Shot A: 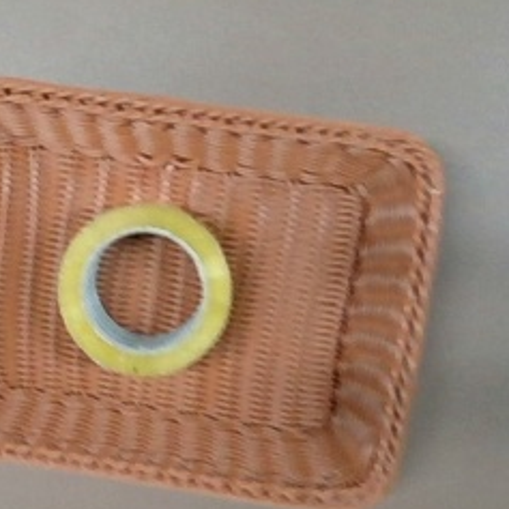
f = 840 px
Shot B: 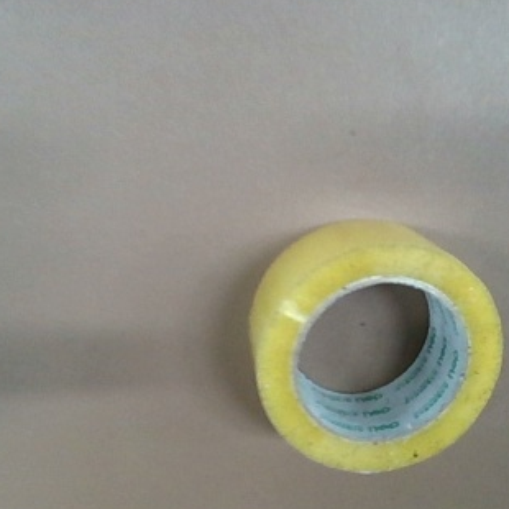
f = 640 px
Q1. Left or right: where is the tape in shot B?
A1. right

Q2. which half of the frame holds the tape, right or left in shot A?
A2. left

